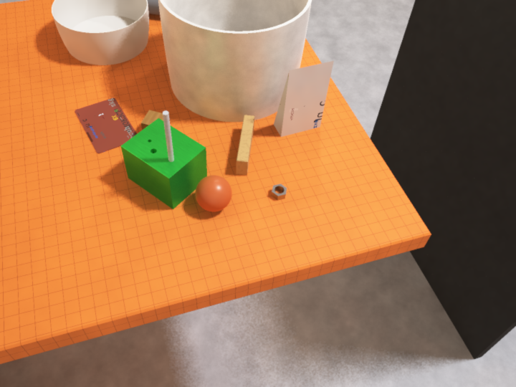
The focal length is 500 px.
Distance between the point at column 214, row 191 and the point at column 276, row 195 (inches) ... 3
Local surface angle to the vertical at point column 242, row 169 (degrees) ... 0
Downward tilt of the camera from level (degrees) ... 52
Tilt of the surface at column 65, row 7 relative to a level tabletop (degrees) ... 86
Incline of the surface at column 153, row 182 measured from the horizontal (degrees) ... 90
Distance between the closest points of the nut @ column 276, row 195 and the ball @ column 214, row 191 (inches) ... 2
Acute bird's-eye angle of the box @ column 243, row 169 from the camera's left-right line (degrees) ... 84
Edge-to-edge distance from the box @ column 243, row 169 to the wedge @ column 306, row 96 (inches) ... 1
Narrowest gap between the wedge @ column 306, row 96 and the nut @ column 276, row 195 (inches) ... 3
